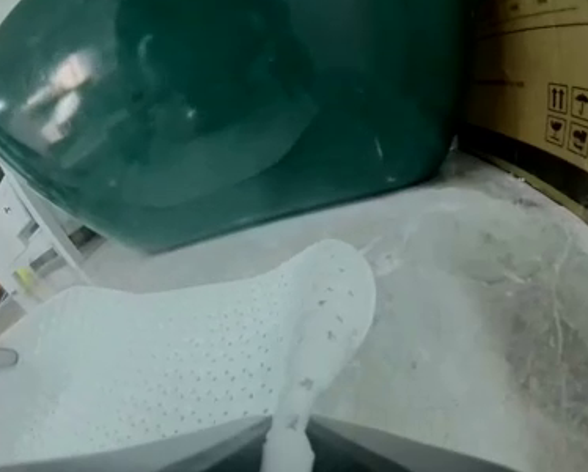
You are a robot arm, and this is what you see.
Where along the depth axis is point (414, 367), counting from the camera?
14.9 centimetres

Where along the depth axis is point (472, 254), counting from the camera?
23.8 centimetres

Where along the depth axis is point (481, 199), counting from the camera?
33.7 centimetres

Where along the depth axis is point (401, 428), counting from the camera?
11.2 centimetres

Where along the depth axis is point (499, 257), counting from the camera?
22.1 centimetres

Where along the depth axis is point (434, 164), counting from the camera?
40.7 centimetres

